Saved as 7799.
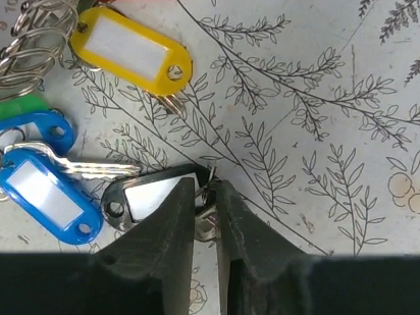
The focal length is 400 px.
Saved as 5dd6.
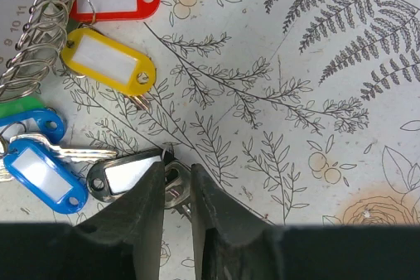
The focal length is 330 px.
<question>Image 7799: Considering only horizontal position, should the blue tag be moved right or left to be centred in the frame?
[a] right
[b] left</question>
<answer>a</answer>
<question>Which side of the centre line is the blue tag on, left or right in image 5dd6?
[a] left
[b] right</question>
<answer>a</answer>
